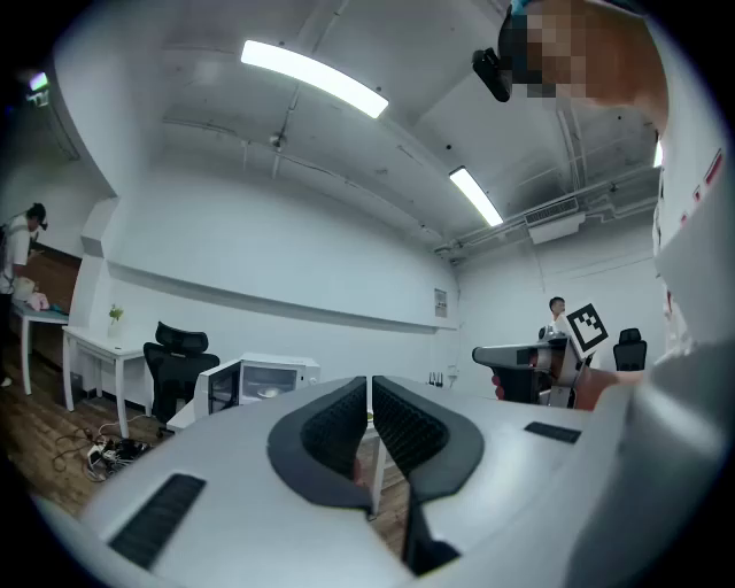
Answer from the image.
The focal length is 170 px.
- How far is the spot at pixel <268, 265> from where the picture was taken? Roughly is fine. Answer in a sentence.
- The spot at pixel <268, 265> has a depth from the camera of 68 in.
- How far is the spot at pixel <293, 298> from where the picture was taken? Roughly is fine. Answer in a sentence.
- The spot at pixel <293, 298> has a depth from the camera of 72 in.
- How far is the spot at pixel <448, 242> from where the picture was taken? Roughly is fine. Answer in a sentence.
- The spot at pixel <448, 242> has a depth from the camera of 120 in.
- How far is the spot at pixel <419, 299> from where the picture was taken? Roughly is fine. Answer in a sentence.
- The spot at pixel <419, 299> has a depth from the camera of 116 in.
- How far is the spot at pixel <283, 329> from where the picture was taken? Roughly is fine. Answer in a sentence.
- The spot at pixel <283, 329> has a depth from the camera of 73 in.
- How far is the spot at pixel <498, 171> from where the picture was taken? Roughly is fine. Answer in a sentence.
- The spot at pixel <498, 171> has a depth from the camera of 71 in.
